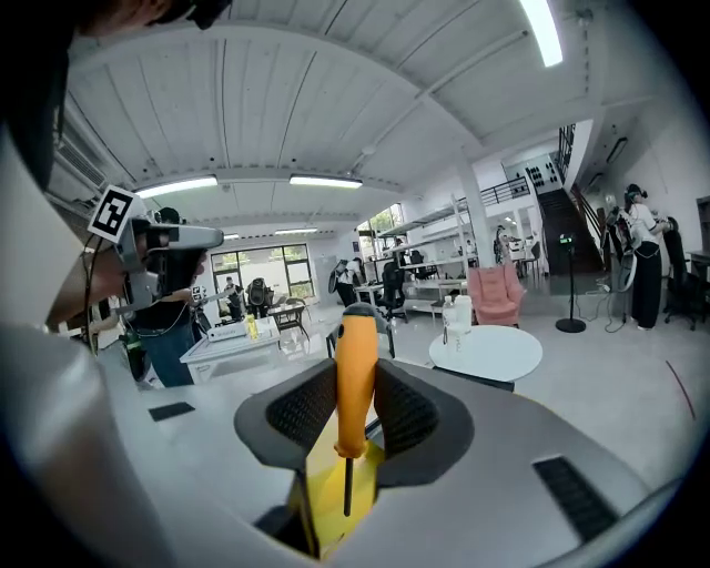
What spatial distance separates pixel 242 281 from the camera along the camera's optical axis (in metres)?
4.948

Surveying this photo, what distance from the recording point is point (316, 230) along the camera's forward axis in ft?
16.979

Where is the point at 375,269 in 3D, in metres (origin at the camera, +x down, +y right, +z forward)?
(-0.210, 0.399, 3.254)

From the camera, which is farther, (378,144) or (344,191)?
(344,191)

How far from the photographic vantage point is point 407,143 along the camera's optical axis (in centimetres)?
215.1

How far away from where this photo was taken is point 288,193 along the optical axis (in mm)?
3217

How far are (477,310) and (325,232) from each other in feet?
16.477

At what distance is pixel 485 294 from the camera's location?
1.957m

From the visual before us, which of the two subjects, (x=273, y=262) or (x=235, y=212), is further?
(x=273, y=262)

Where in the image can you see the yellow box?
(321,505)

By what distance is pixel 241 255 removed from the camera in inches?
193.62

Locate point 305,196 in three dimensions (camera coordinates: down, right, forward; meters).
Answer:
(-1.886, -1.122, 3.534)

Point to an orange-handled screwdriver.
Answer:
(356, 377)

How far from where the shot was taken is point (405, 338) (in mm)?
2454

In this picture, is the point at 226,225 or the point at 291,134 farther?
the point at 226,225

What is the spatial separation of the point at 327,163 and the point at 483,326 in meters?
3.013

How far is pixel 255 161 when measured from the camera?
2.000 m

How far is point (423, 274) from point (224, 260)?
6.325 metres

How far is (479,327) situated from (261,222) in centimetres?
484.6
